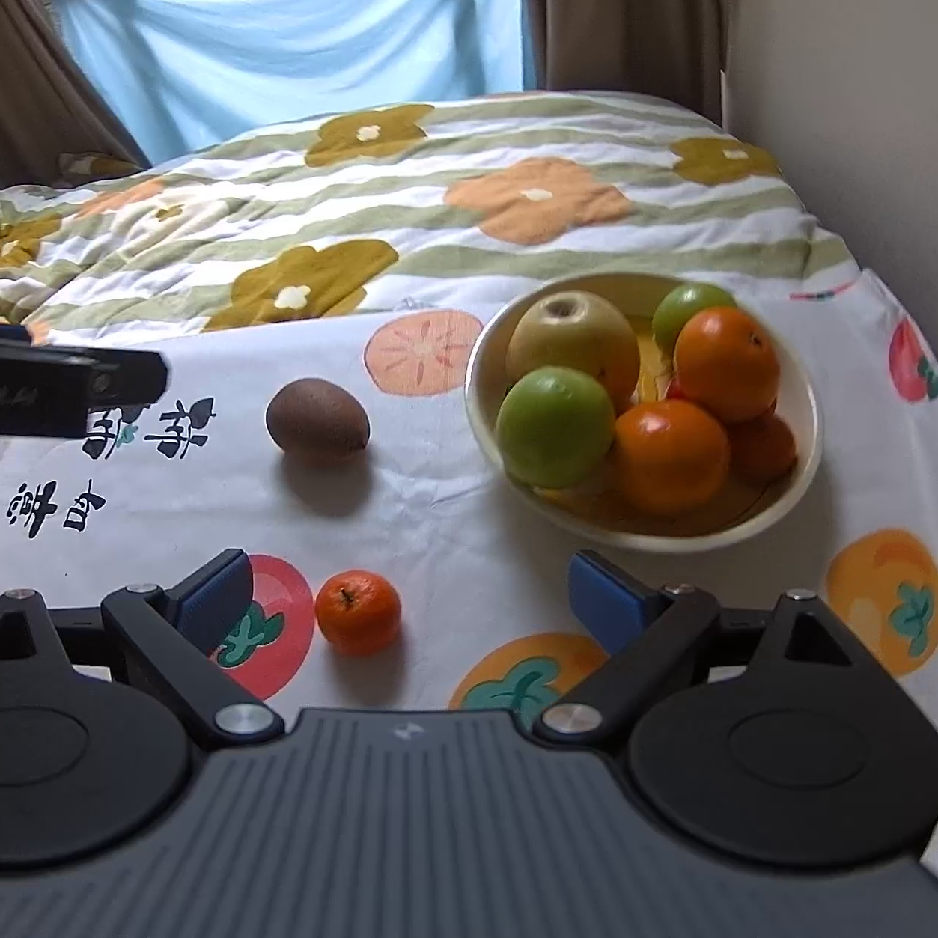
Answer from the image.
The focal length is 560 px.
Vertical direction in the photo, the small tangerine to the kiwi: up.
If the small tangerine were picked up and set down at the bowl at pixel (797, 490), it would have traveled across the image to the right.
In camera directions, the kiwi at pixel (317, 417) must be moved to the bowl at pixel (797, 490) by 23 centimetres right, 4 centimetres down and 9 centimetres back.
